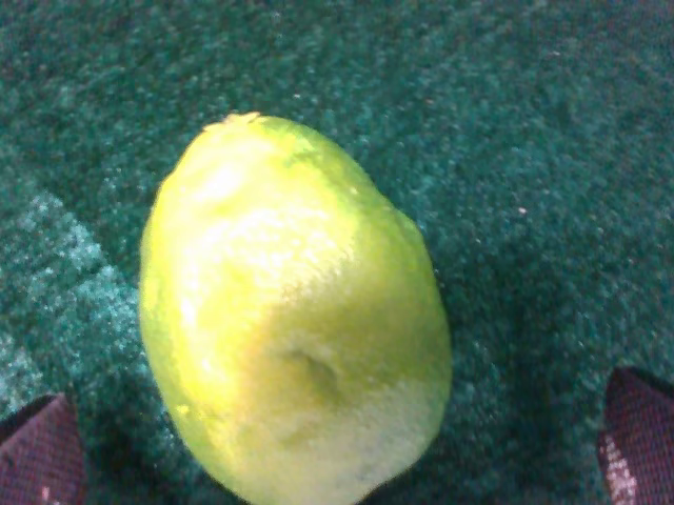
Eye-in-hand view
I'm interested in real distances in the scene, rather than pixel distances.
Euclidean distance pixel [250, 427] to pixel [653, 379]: 71 millimeters.
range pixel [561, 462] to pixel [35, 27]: 185 millimeters.
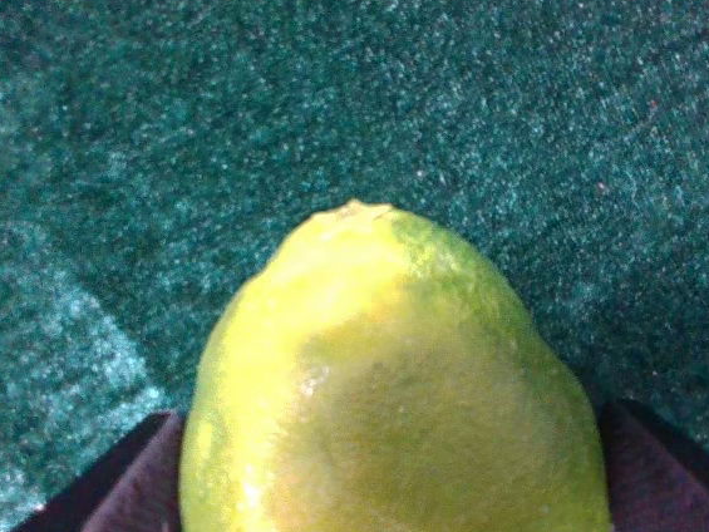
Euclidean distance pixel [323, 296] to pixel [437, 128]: 46 millimeters.
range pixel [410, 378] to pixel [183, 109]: 64 millimeters.
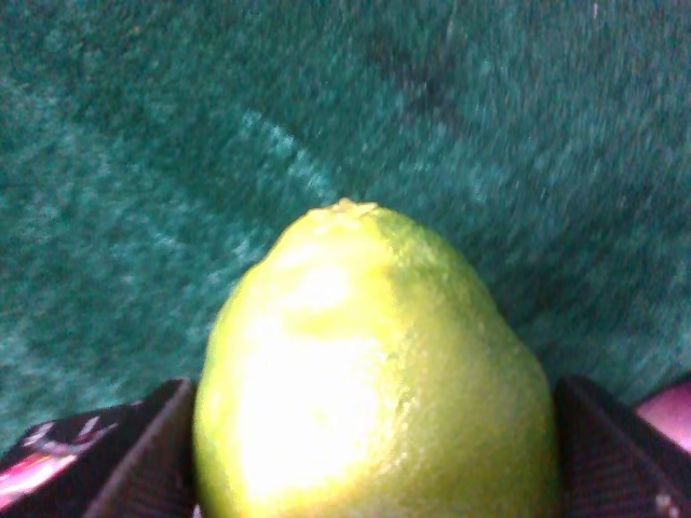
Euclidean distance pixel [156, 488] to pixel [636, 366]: 230 millimeters.
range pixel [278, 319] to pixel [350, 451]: 22 millimeters.
